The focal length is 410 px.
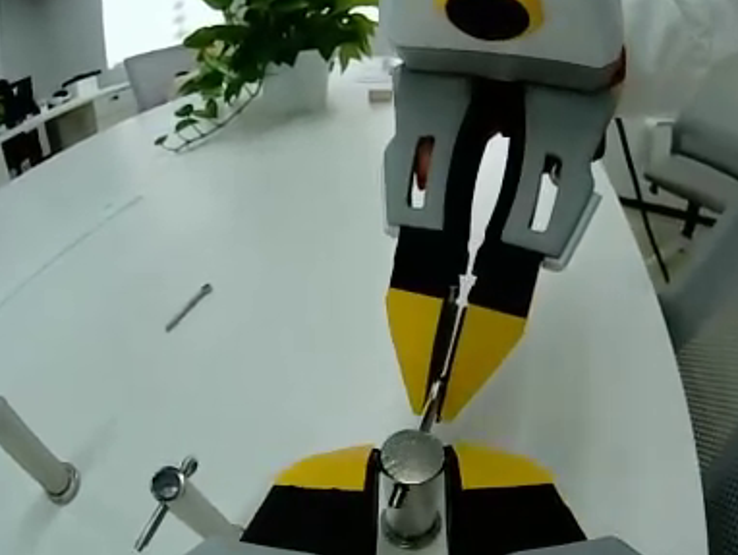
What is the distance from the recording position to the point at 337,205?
40.2 cm

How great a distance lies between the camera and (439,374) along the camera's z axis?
5.67 inches

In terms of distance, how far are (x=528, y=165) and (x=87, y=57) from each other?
15.340ft

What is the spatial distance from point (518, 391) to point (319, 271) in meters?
0.170

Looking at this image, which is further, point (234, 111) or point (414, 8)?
point (234, 111)

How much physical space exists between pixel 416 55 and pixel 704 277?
0.251 meters

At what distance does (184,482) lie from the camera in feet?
0.358

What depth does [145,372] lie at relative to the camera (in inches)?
8.99

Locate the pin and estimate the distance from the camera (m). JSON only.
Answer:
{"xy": [410, 484], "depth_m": 0.108}

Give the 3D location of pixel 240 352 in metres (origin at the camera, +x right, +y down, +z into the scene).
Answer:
(-0.080, 0.046, 0.242)

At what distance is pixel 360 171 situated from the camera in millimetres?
476

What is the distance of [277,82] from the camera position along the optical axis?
0.691 meters

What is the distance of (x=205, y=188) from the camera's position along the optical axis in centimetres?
46.4

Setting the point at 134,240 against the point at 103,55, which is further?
the point at 103,55

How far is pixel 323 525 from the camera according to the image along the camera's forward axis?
71 mm

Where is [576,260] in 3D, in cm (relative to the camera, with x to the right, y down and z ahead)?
(17.0, -1.4, 30.6)

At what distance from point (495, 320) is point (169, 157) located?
624mm

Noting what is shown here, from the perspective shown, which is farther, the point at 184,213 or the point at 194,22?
the point at 194,22
